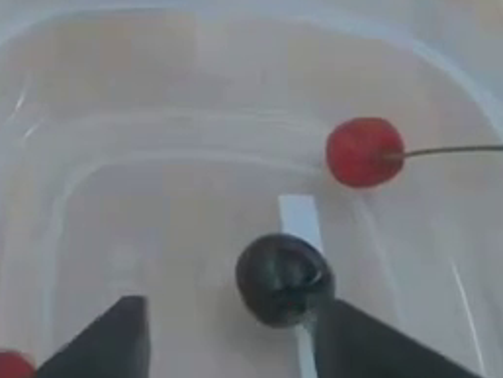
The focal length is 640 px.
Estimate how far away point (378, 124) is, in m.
0.203
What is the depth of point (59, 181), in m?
0.191
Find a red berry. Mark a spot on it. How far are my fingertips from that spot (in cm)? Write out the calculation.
Where the fingertips would meet: pixel (225, 343), depth ≈ 10.9 cm
Red berry: pixel (365, 140), depth ≈ 20.0 cm
Ahead = object depth - fingertip depth = 20.0 - 10.9 = 9.1 cm
Right of the fingertips ≈ 5.3 cm
Down from the fingertips ≈ -4.8 cm
Straight-line distance = √(ahead² + right² + down²) = √(9.1² + 5.3² + (-4.8)²) = 11.6 cm
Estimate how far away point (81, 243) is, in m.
0.184
